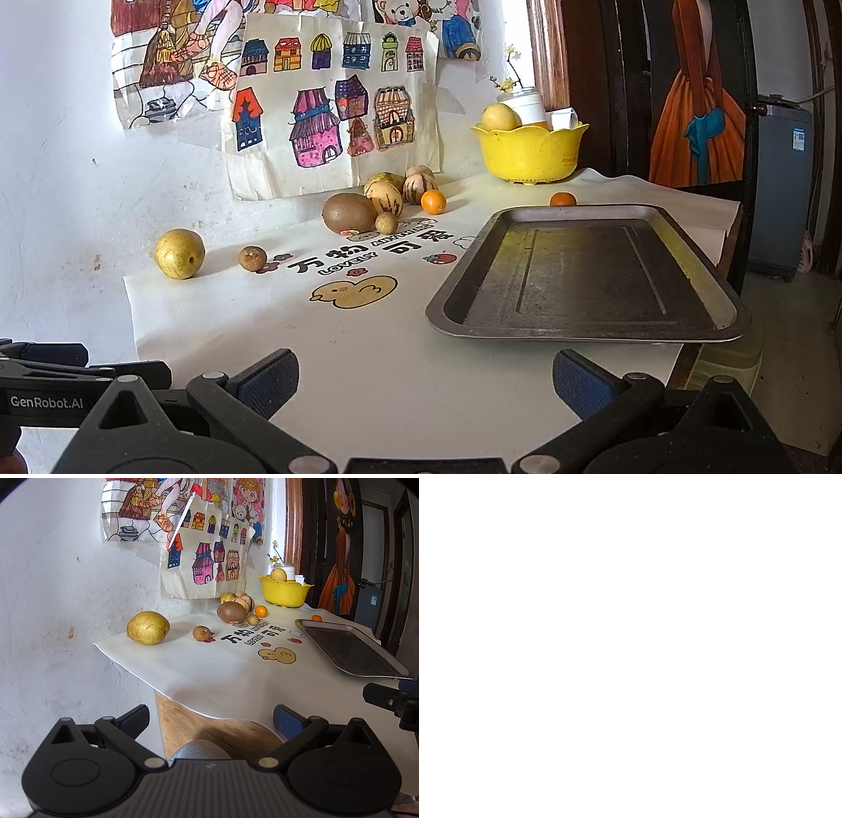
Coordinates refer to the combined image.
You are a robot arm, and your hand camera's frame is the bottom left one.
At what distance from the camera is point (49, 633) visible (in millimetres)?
227

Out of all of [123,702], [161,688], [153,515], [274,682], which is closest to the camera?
[161,688]

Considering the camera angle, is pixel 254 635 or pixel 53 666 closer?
pixel 53 666

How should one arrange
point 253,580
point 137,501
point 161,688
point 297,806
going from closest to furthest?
point 297,806
point 161,688
point 137,501
point 253,580

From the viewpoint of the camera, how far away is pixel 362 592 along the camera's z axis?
1.416 metres

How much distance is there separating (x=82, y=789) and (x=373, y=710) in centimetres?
28.0

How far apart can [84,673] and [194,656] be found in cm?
21.1

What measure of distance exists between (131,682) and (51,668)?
18.5cm

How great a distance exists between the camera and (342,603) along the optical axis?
1.138m

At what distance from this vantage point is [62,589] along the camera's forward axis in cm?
22.3

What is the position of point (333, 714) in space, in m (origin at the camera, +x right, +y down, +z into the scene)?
(0.135, 0.060, 0.176)

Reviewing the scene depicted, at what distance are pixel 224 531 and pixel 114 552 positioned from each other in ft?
1.108

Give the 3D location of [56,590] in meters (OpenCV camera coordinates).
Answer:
(-0.240, -0.108, 0.215)

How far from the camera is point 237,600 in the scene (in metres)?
0.464

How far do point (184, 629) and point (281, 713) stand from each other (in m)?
0.288

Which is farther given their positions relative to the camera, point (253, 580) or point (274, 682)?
point (253, 580)

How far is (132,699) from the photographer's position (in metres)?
0.412

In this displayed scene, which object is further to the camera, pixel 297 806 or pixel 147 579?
pixel 147 579

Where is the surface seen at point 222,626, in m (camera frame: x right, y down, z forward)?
(0.025, -0.070, 0.410)

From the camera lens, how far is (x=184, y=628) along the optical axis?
1.252 ft

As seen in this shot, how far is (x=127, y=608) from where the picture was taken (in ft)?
1.105

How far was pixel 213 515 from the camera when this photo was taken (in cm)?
40.2

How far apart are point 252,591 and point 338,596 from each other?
812mm
